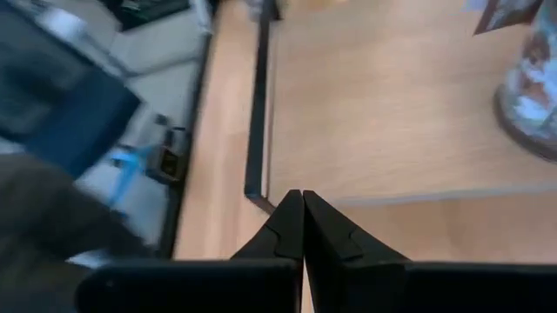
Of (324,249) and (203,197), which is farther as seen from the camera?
(203,197)

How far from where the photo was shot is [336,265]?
0.063 m

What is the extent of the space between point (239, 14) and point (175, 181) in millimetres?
377

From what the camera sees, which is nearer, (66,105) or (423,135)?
(423,135)

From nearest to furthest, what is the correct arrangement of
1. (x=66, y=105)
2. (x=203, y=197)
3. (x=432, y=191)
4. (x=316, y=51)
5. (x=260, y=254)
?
(x=260, y=254), (x=432, y=191), (x=316, y=51), (x=203, y=197), (x=66, y=105)

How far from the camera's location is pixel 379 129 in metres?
0.190

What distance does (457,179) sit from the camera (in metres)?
0.157

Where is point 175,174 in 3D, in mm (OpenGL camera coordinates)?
(-148, -27, -409)

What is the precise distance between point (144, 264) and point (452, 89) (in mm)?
207

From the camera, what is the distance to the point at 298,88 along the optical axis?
23.4cm

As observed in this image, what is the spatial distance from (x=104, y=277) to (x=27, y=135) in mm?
1631

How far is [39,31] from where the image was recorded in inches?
44.42

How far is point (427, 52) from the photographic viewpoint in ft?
0.677

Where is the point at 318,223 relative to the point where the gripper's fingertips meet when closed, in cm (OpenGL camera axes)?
(0.1, 0.0, 3.1)

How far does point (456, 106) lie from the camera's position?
0.179 m

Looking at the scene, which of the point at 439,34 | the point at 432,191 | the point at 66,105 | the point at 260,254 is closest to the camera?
the point at 260,254

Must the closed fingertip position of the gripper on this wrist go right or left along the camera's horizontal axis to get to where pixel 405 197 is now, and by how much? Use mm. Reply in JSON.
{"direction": "right", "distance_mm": 63}

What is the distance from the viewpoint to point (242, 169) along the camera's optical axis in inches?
15.57

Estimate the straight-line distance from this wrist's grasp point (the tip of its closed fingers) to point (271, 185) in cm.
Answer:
8.9

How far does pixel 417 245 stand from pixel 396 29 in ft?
0.665

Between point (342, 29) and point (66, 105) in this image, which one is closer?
point (342, 29)

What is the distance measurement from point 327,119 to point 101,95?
4.170 ft

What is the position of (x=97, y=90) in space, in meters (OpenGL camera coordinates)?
(-0.782, 0.280, -1.212)

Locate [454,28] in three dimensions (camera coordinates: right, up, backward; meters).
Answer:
(0.130, 0.094, -0.206)

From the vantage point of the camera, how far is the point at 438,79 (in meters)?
0.193

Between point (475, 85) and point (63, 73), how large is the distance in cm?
156.7

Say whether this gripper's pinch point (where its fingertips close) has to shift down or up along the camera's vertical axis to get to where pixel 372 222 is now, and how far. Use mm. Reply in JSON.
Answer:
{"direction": "down", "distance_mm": 53}
